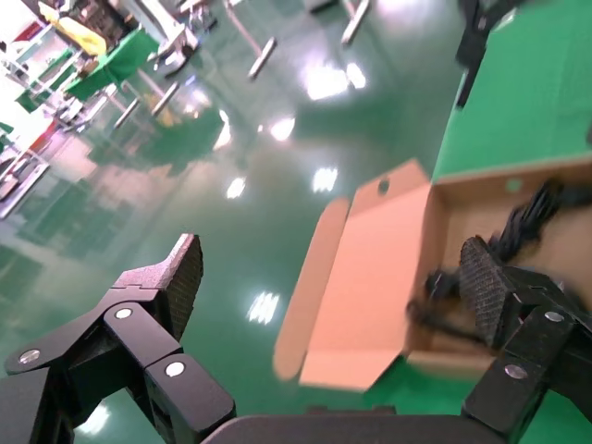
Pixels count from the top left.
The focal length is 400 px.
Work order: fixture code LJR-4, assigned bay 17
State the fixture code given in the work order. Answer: The fixture code is LJR-4.
The surface at <582, 202> vs the surface at <516, 367>: is the first one nearer the camera? Answer: No
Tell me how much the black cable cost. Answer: I can't tell what the cable cost from a photo.
How far do you reckon the spot at <376, 277> is from the surface at <582, 202>? (in cm) Answer: 25.7 centimeters
Camera-to-spot at <376, 277> range? (in cm) Answer: 55.5 centimeters
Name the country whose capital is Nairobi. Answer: Kenya
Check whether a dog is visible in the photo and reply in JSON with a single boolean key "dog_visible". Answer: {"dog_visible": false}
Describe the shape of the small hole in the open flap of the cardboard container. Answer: The hole is a small rounded oval.
